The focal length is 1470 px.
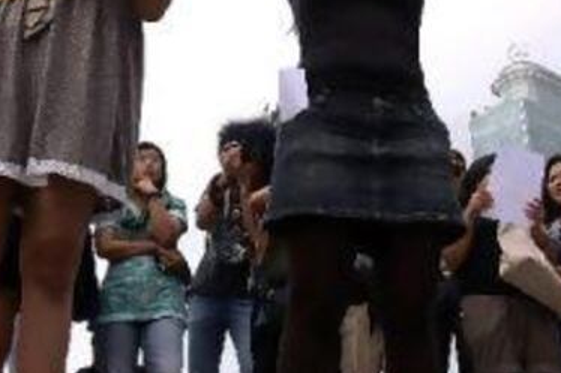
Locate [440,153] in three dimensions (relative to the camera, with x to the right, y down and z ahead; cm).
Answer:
(39, -8, 354)

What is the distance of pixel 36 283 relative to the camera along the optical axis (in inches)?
132

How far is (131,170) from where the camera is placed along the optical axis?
11.7 ft

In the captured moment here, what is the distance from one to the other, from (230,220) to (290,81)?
5.95ft

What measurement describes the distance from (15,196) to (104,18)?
0.48 metres

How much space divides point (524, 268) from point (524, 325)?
0.33m

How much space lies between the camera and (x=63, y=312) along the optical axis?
3.38 metres

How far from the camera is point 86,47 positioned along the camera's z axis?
3.47 m

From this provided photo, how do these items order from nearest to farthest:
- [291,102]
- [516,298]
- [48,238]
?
[48,238] < [291,102] < [516,298]

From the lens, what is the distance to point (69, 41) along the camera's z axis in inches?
138

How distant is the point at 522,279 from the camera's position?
5.69m

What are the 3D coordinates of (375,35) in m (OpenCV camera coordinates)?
(0.23, -0.37, 3.53)

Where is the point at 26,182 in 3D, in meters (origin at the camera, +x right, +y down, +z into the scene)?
(-0.58, -0.01, 3.39)

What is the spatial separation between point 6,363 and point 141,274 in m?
1.19

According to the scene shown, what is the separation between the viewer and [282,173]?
3.49m

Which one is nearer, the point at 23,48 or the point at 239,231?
the point at 23,48

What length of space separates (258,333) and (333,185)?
8.90ft

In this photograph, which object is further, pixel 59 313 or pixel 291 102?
pixel 291 102

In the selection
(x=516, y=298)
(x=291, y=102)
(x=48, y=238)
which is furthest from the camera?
(x=516, y=298)

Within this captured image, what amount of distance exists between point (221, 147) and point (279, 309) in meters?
1.14

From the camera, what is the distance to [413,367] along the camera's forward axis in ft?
11.4

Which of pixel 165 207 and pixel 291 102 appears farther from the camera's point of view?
pixel 165 207

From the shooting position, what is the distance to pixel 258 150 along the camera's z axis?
21.6 ft
